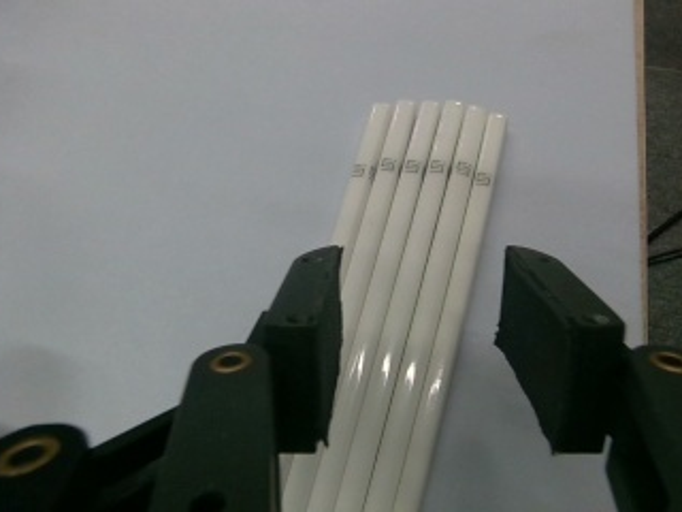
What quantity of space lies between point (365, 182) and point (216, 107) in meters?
0.08

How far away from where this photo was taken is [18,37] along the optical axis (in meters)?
0.23

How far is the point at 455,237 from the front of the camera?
0.14 meters

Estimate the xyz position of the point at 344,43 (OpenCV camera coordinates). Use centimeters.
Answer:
(0.2, -8.9, 19.5)

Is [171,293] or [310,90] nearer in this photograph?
[171,293]

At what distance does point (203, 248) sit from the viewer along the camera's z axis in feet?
0.50

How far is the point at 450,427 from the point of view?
0.11 m

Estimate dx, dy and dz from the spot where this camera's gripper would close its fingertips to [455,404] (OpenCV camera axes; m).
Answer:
(0.010, 0.031, 0.005)

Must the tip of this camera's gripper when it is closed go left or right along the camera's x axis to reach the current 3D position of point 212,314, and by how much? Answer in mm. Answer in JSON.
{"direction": "left", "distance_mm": 57}

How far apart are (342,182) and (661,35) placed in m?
1.35

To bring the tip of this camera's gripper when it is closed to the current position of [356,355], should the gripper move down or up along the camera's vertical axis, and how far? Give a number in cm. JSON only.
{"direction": "down", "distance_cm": 2.0}

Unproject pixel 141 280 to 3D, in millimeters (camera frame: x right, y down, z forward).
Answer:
(-61, 8, 150)

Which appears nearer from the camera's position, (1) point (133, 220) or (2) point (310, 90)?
(1) point (133, 220)

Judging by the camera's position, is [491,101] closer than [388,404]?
No

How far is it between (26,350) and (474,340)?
0.13 meters

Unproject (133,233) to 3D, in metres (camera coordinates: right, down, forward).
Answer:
(-0.068, -0.007, 0.160)

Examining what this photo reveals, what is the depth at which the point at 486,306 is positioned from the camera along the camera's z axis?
128mm

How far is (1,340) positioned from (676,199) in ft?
3.44

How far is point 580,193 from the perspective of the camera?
0.465ft

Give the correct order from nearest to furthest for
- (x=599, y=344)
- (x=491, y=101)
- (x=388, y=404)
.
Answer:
(x=599, y=344) → (x=388, y=404) → (x=491, y=101)

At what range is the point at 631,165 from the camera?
144 millimetres

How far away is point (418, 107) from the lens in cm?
16.6

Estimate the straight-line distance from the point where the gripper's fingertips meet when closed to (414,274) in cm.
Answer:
2.0

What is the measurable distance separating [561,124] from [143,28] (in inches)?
7.41

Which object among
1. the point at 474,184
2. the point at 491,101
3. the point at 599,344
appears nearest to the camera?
the point at 599,344

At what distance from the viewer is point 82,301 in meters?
0.15
